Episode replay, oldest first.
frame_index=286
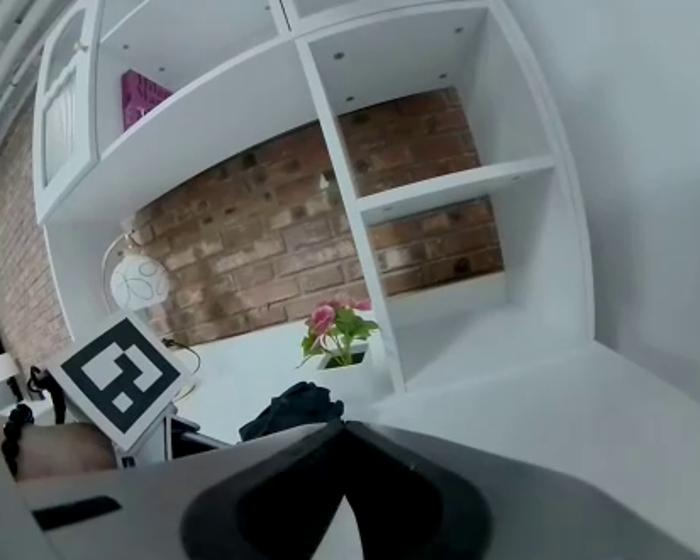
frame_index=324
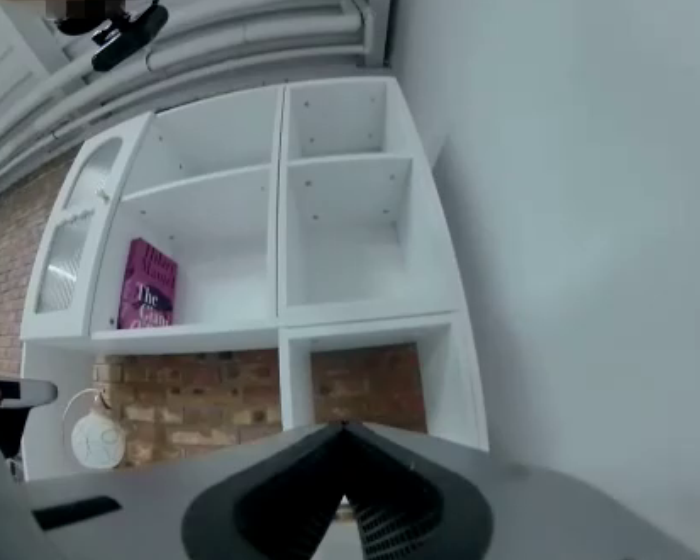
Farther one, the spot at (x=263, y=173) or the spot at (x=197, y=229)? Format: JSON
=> {"value": "spot at (x=197, y=229)"}
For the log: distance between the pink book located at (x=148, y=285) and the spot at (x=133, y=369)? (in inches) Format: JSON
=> {"value_in": 13.6}
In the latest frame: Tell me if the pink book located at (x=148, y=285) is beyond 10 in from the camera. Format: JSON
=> {"value": true}
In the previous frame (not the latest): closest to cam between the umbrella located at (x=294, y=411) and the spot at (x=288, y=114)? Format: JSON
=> {"value": "umbrella located at (x=294, y=411)"}
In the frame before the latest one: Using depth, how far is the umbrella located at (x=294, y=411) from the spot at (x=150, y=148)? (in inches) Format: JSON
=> {"value_in": 21.1}
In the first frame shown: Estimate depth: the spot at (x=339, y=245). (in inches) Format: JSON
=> {"value_in": 25.4}
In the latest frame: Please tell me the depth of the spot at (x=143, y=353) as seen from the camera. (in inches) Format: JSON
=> {"value_in": 23.8}
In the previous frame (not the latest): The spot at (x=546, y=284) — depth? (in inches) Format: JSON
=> {"value_in": 14.0}
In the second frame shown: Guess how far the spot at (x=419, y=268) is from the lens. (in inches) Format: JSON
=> {"value_in": 21.4}
